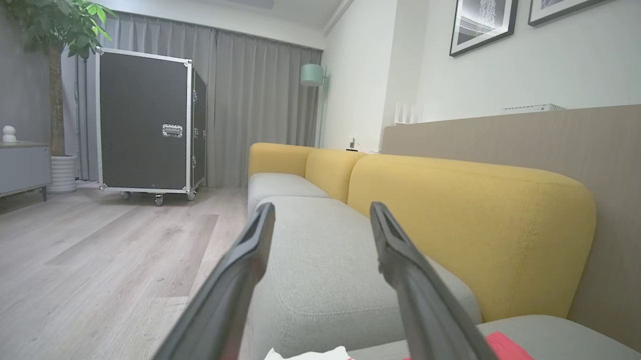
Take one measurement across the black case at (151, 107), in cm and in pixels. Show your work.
Physical span ≈ 116.8 cm
Opposite edges: (151, 54), (151, 192)
Span in the image = 192 - 54 = 138 px
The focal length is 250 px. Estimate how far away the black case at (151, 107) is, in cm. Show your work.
Depth = focal length * physical span / span in the image = 250 * 116.8 / 138 = 211.6 cm
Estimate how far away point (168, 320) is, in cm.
87.1
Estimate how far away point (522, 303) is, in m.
0.624
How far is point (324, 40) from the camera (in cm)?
337.5
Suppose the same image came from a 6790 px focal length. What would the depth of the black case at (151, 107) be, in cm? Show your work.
Depth = focal length * physical span / span in the image = 6790 * 116.8 / 138 = 5746.9 cm
